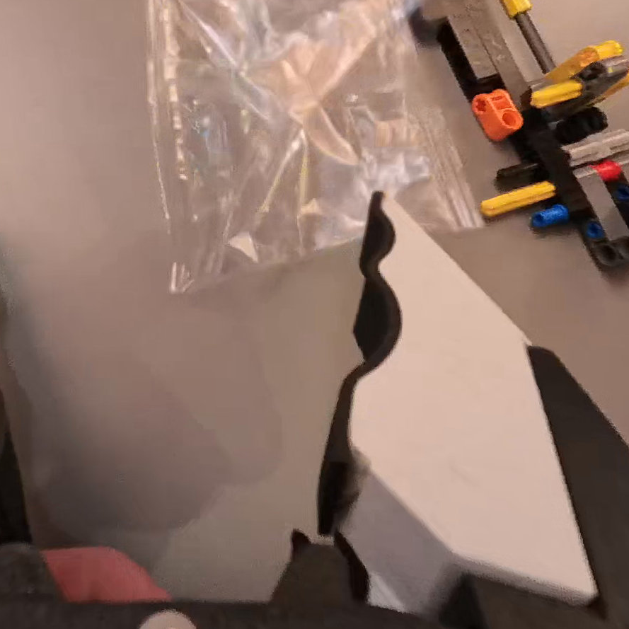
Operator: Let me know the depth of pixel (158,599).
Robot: 13.7 cm.
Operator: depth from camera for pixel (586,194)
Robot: 19.8 cm.
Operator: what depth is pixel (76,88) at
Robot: 14.8 cm.
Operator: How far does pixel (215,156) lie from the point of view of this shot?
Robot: 16.2 cm.
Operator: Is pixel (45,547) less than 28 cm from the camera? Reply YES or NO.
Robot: YES.
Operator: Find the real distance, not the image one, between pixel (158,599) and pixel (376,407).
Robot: 8.9 cm.
